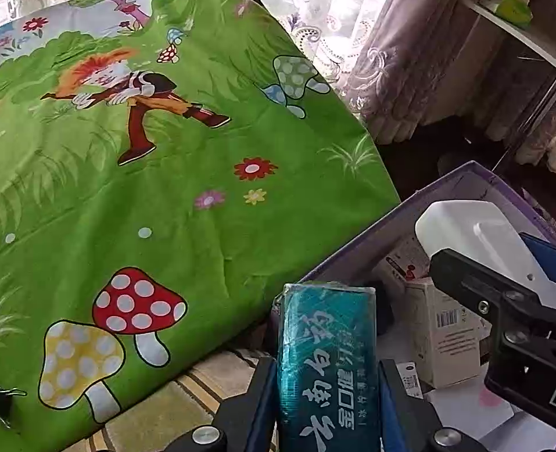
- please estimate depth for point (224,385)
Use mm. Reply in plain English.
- Looking through the camera, point (224,385) is about 178 mm away.
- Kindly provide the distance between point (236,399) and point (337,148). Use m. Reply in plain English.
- distance from point (236,399) to point (337,148) is roughly 0.287 m
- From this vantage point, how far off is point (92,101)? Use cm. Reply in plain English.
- From the lens, point (92,101) is about 34.7 cm away.
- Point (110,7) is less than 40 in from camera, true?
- Yes
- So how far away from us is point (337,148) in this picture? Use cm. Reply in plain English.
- Seen from the camera, point (337,148) lies at a depth of 34.1 cm.
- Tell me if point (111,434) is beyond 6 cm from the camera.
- Yes
